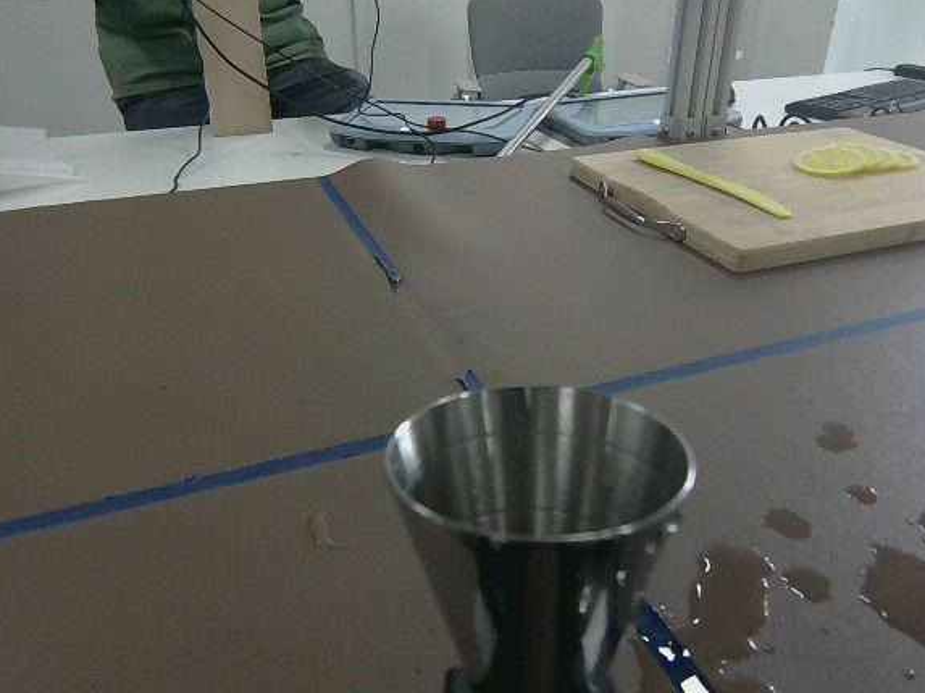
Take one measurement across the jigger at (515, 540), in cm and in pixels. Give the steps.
Physical size ≈ 4.9 cm
Edges: (412, 540), (662, 540)
Size in pixels = 662 - 412 = 250 px
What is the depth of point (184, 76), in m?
1.385
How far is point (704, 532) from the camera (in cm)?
28.6
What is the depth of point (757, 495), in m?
0.305
